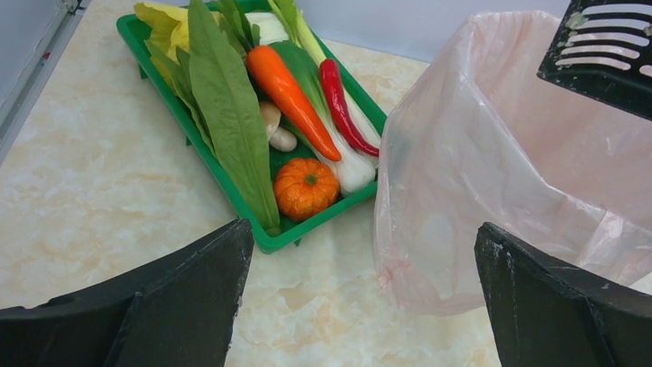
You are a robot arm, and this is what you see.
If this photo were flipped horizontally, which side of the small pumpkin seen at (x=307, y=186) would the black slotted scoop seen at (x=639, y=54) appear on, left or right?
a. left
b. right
a.
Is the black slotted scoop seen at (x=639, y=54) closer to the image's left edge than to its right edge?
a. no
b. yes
a.
